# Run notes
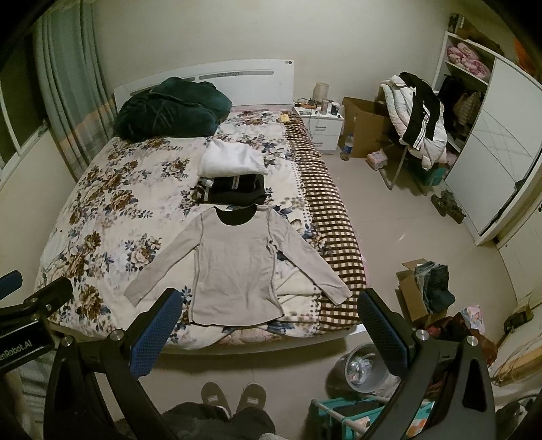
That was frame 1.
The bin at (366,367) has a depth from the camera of 0.9 m.
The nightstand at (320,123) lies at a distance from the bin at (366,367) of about 2.4 m.
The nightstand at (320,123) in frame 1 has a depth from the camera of 2.1 m.
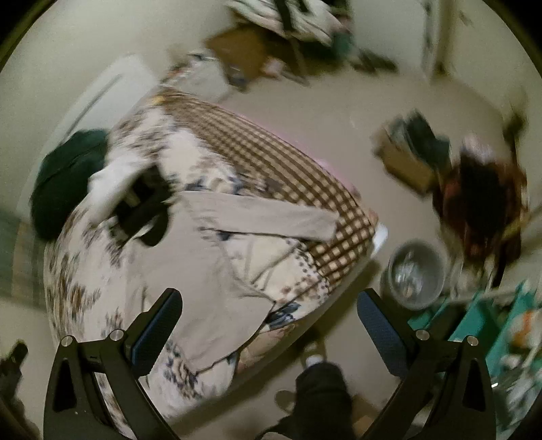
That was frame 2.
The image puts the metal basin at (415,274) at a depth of 0.8 m.
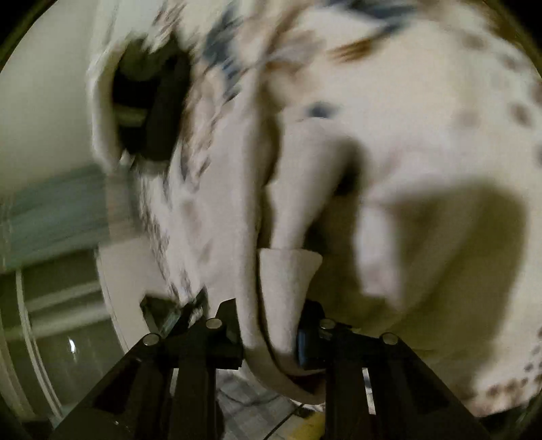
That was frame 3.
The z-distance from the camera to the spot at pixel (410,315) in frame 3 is 0.1 m.
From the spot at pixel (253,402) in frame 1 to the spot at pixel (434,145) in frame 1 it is 2.6 m.
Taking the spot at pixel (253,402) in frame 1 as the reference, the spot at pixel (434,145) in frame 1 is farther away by 0.5 m.
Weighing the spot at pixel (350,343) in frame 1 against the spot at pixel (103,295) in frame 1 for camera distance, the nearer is the spot at pixel (103,295) in frame 1.
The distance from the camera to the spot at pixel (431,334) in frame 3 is 0.1 m.
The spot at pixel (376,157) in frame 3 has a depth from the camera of 0.1 m.
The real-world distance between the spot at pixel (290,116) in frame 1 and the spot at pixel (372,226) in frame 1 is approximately 1.4 m.
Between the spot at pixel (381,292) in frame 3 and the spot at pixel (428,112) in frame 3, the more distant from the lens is the spot at pixel (381,292) in frame 3.
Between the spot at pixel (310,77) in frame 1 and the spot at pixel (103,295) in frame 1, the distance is 2.6 m.
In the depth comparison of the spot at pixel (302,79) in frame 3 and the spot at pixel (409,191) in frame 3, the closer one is the spot at pixel (409,191) in frame 3.
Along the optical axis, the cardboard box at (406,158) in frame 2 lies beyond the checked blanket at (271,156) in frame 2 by 0.4 m.
